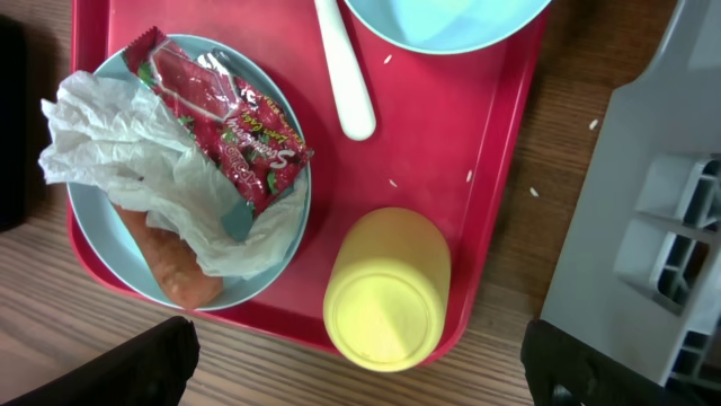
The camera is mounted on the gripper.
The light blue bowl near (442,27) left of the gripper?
No

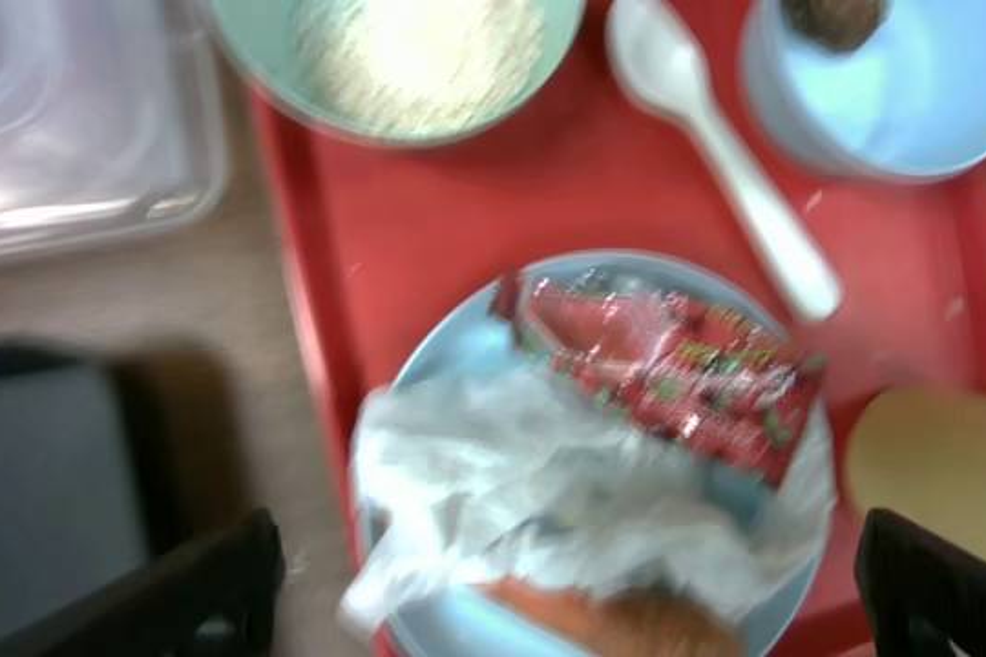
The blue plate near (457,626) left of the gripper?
Yes

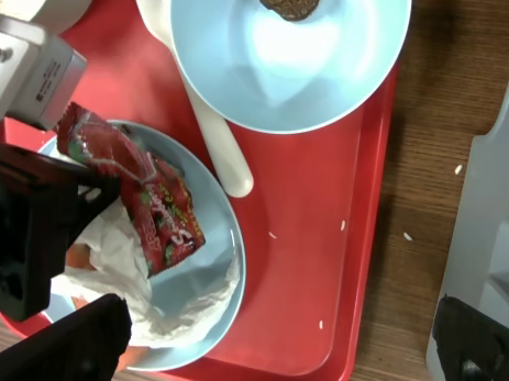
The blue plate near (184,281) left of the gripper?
Yes

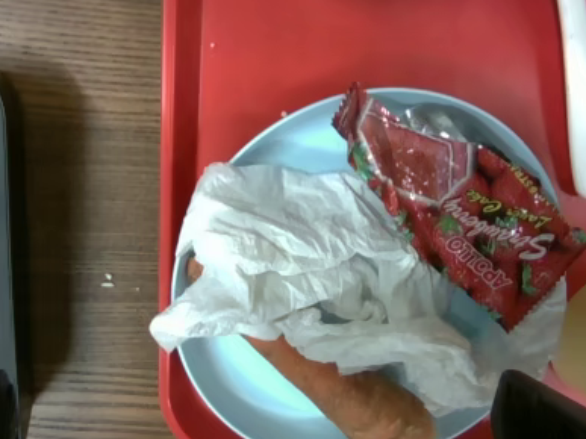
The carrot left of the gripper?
No

